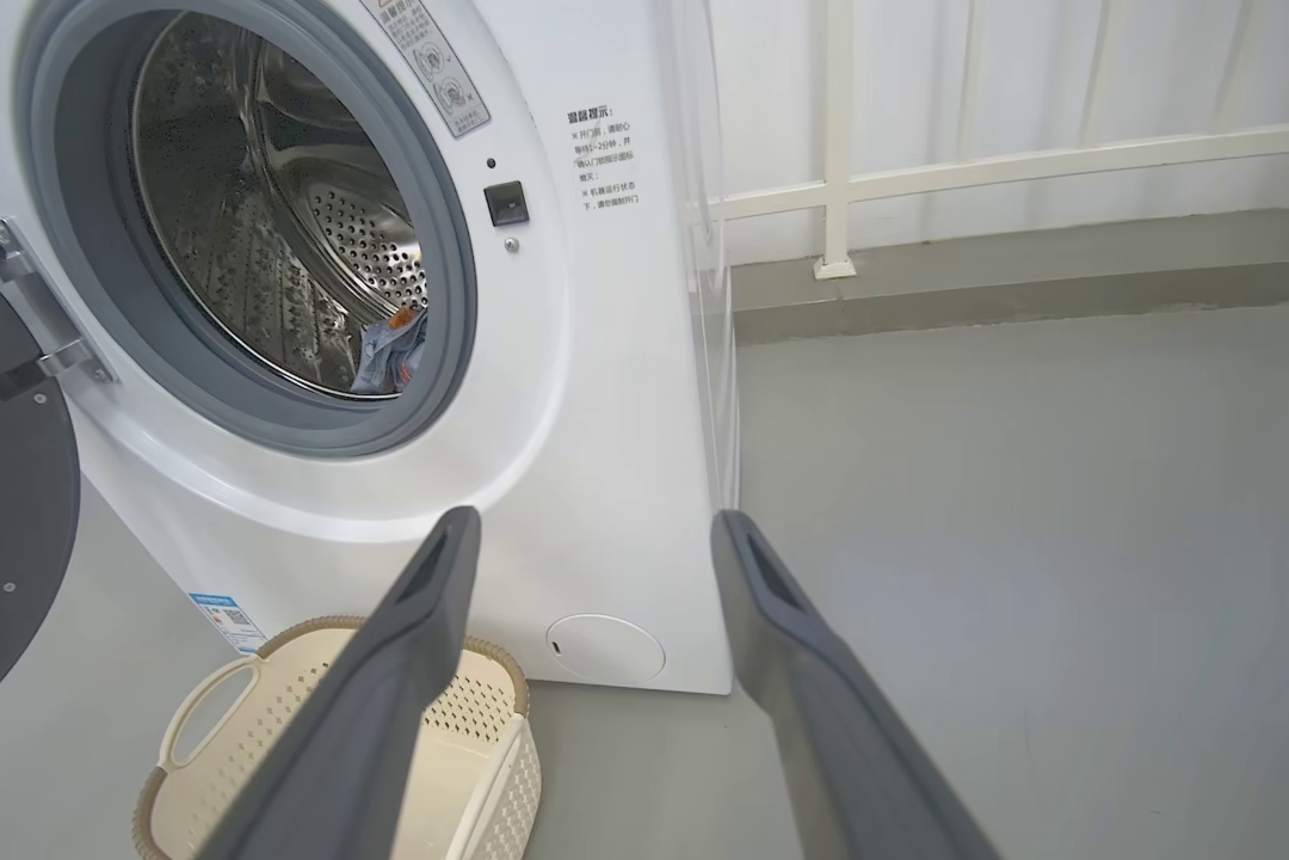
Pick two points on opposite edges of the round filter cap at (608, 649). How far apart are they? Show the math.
True size ≈ 9.7 cm
Opposite edges: (549, 645), (664, 654)
Size in the image = √((664 − 549)² + (654 − 645)²) = 115 px
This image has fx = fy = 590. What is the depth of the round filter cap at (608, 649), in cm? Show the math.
Depth = focal length × true size / size in the image = 590 × 9.7 / 115 = 49.8 cm
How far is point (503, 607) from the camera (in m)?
0.490
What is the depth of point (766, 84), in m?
0.915
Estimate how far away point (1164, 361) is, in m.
0.772
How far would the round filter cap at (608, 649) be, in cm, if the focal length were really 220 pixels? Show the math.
Depth = focal length × true size / size in the image = 220 × 9.7 / 115 = 18.6 cm
